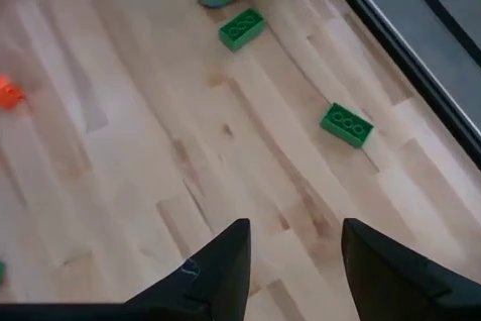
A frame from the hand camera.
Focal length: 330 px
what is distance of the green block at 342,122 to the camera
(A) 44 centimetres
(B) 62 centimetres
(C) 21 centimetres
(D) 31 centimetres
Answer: A
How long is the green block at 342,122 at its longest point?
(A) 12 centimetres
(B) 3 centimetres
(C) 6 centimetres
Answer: C
